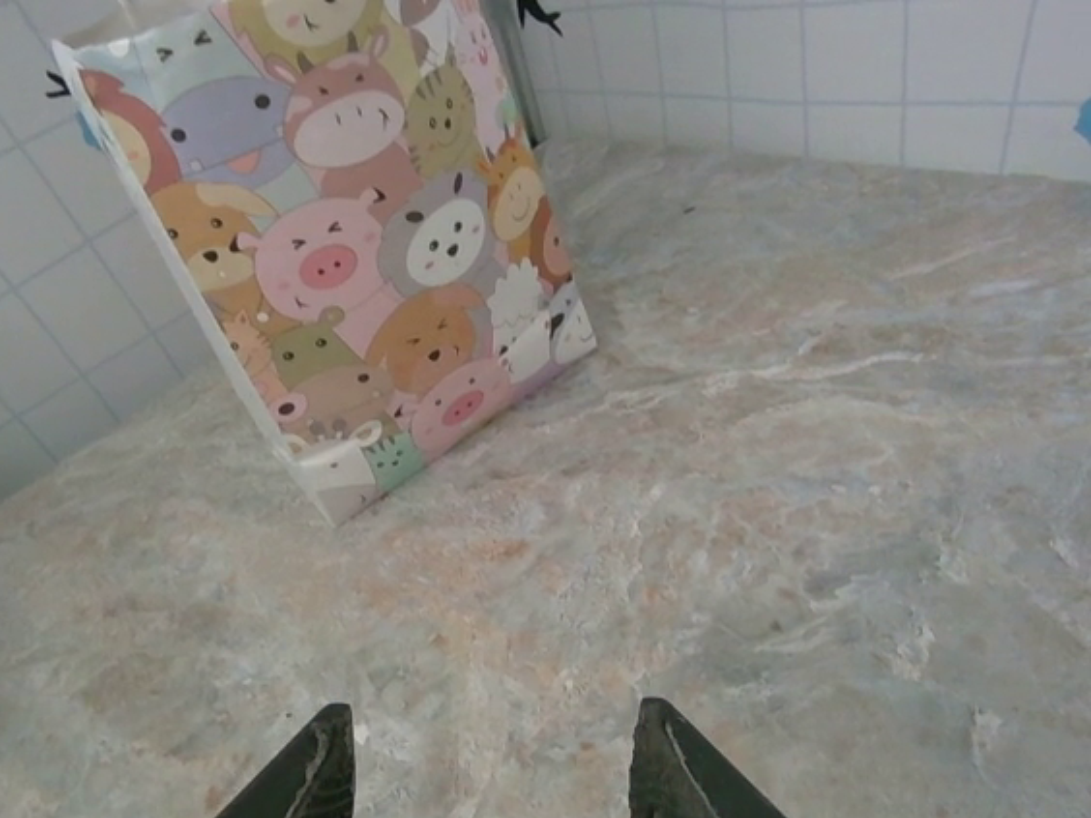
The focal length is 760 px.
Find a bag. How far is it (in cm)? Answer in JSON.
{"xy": [324, 159], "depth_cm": 34.1}
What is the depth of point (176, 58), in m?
0.29
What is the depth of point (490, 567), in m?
0.39
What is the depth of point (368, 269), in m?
0.38
